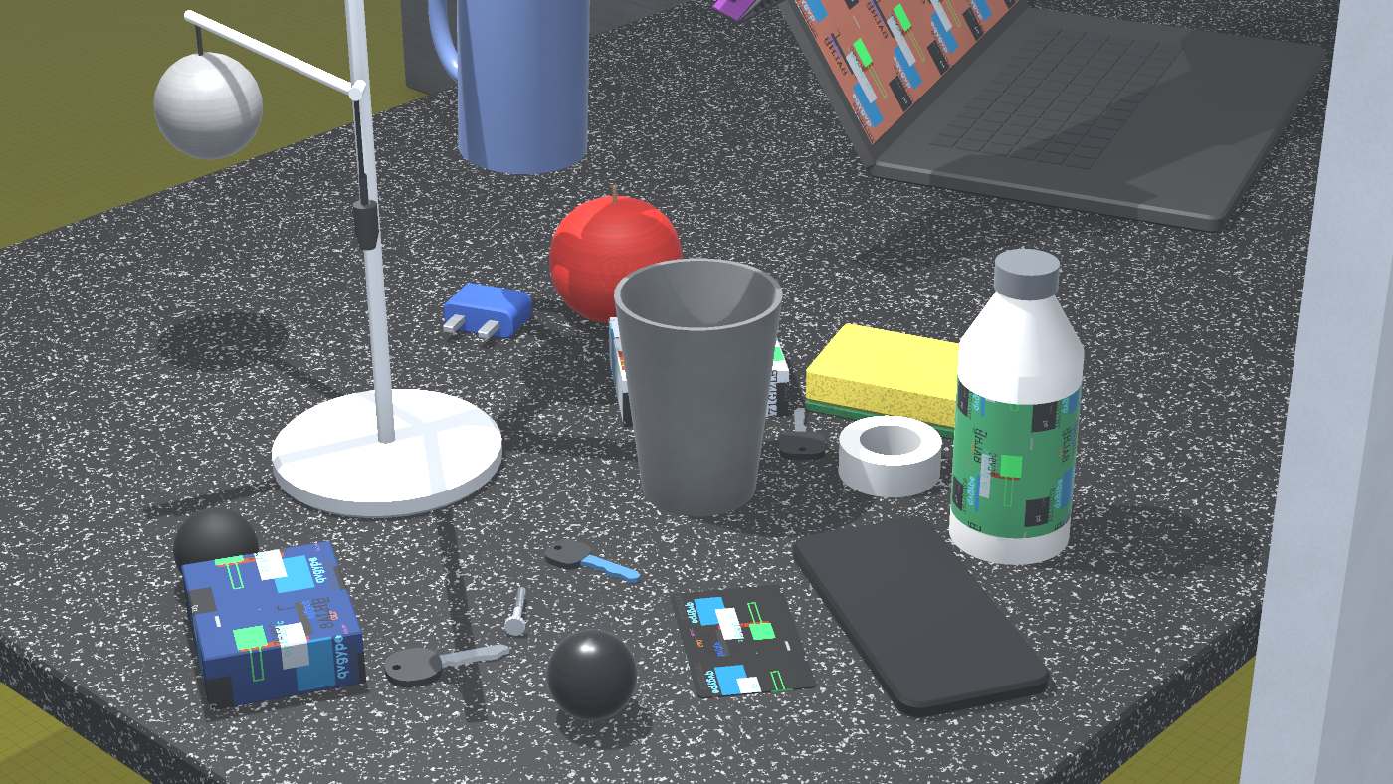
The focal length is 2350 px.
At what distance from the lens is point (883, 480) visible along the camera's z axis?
47.13 inches

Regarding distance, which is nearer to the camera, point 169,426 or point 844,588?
point 844,588

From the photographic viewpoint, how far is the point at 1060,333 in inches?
43.39

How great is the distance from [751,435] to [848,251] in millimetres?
324

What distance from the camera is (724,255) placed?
57.70 inches

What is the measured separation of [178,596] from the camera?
1122 mm

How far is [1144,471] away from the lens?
1.23 m

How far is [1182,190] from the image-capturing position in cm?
152.4

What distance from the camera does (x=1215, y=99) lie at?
1668 millimetres

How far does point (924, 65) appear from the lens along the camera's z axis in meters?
1.67

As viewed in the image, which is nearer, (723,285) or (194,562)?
(194,562)

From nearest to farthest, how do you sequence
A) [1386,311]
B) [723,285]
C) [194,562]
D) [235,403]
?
[1386,311]
[194,562]
[723,285]
[235,403]

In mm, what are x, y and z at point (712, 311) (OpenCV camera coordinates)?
(8, -41, 1202)

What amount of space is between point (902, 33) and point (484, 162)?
0.54 m

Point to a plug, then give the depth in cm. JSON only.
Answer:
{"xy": [365, 218], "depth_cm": 100.9}

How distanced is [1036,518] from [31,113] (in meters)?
2.65

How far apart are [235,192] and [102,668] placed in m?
0.55

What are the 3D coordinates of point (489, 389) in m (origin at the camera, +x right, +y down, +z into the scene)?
(-0.115, -0.001, 1.308)
